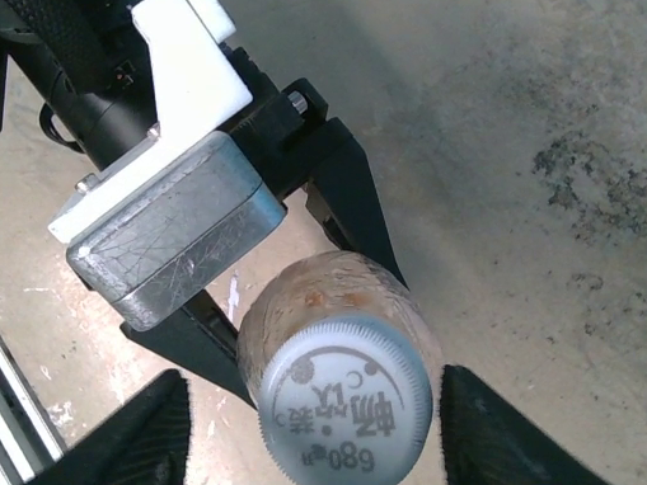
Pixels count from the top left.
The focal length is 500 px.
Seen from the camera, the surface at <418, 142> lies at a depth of 36 cm.
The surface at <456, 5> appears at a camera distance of 37 cm.
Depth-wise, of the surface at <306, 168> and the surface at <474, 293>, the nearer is the surface at <306, 168>.
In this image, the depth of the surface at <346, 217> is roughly 18 cm.
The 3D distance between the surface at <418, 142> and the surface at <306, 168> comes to 21 cm.
